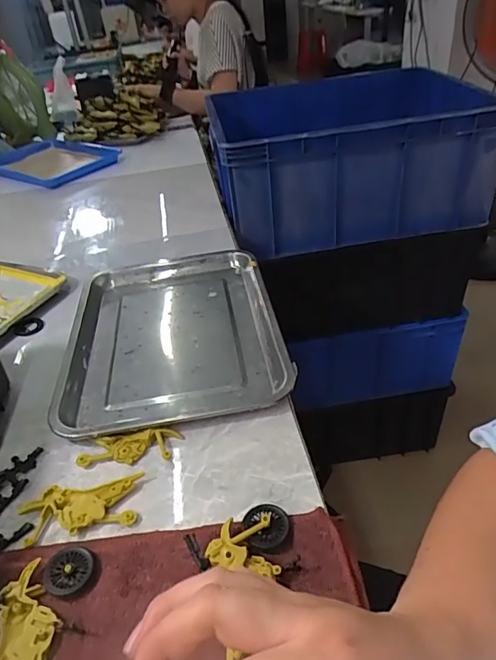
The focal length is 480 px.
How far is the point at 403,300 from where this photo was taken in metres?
1.43

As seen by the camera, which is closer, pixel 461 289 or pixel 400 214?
pixel 400 214

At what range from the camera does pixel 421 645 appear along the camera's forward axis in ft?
0.62

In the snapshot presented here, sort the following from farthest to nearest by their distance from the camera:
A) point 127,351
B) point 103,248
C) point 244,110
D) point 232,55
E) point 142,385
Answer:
1. point 232,55
2. point 244,110
3. point 103,248
4. point 127,351
5. point 142,385

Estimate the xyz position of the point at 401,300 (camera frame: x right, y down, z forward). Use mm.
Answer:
(454, -88, 1426)

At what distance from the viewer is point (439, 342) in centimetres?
116.8

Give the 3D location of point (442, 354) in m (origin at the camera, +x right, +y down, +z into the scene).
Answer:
(0.484, 0.061, 1.196)

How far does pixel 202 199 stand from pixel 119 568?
857mm

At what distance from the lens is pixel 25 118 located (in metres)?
1.65

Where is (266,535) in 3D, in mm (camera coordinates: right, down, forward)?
(15, 161, 377)

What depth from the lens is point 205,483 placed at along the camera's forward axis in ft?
1.45

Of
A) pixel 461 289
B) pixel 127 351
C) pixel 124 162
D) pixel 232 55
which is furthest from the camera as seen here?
pixel 232 55

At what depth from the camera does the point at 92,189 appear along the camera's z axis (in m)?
1.17

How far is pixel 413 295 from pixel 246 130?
2.219ft

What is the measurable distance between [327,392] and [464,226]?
1.700 ft

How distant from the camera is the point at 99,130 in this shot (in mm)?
1453

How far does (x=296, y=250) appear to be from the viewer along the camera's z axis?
96.2 centimetres

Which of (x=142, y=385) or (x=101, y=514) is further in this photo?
(x=142, y=385)

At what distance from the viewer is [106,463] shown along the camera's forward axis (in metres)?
0.47

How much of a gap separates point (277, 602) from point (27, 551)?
29.8cm

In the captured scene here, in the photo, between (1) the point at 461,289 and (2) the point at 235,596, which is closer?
(2) the point at 235,596

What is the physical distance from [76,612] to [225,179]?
73.3 centimetres

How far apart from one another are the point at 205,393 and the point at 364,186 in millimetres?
570
